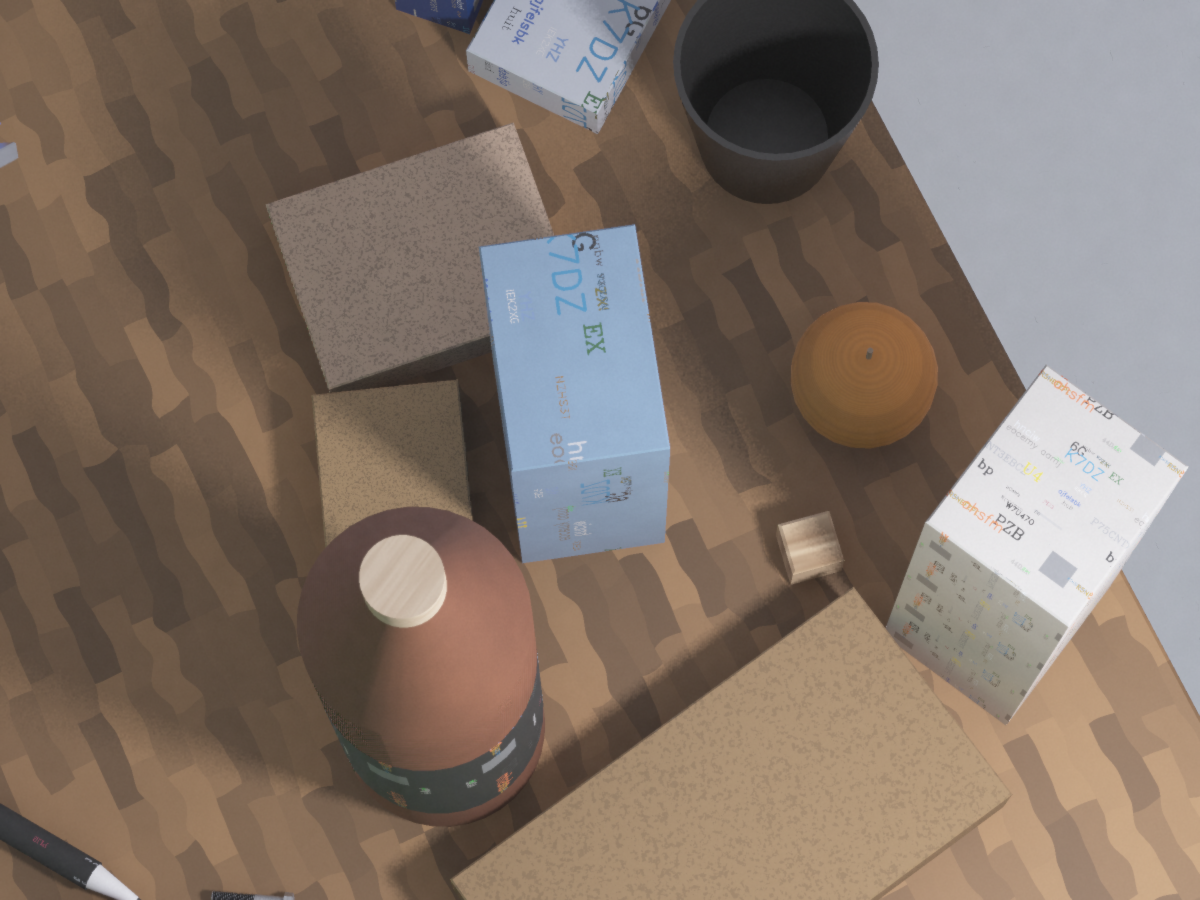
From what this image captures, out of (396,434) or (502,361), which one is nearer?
(502,361)

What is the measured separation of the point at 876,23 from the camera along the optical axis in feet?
7.567

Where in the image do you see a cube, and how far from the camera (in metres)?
(809, 547), 1.522 metres

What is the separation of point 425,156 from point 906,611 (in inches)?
11.90

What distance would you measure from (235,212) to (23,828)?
0.295 meters

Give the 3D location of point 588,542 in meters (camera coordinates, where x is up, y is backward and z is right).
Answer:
(-0.040, -1.523, -0.005)

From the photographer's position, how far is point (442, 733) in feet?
4.234

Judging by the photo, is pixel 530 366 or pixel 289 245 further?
pixel 289 245

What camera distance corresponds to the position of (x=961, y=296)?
1.574m

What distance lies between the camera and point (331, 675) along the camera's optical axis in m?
1.284

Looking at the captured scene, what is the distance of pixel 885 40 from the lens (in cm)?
230.3

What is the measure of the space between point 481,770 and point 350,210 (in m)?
0.290

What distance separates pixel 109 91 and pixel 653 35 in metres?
0.251

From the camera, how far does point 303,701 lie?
1530 millimetres

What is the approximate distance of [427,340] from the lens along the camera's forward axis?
1.541 meters

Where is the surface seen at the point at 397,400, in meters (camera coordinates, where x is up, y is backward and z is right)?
(0.022, -1.536, -0.089)

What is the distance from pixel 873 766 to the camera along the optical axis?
4.865 ft

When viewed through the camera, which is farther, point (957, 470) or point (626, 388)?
point (957, 470)
